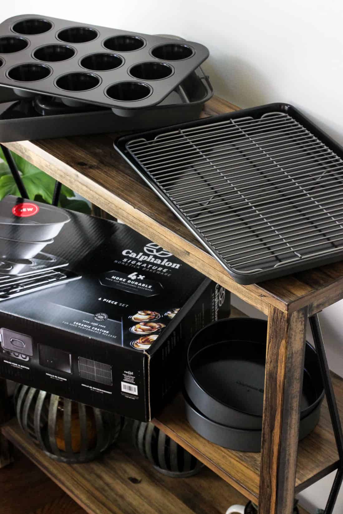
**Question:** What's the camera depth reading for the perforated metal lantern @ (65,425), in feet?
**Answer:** 5.6 feet

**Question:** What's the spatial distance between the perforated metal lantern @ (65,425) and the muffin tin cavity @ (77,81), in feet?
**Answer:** 2.1 feet

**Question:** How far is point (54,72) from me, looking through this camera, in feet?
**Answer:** 4.7 feet

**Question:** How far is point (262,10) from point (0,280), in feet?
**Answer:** 2.0 feet

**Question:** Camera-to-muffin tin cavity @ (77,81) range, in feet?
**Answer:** 4.7 feet

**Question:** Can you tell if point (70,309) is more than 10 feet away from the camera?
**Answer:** no

